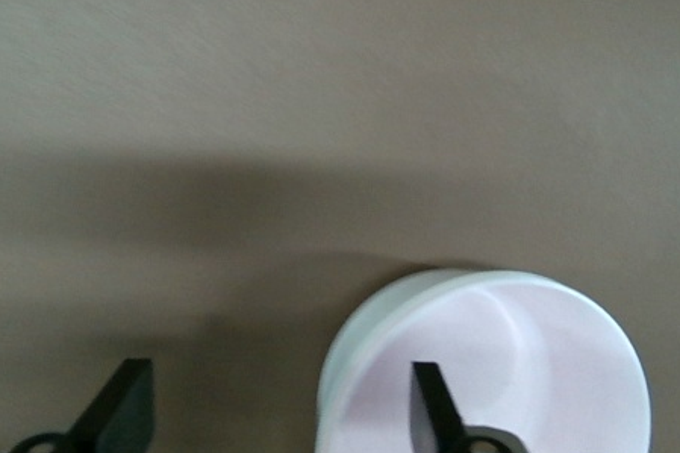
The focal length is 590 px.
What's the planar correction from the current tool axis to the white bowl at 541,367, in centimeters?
9.9 to the right; 2.5 down
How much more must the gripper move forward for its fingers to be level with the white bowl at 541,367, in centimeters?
6.6
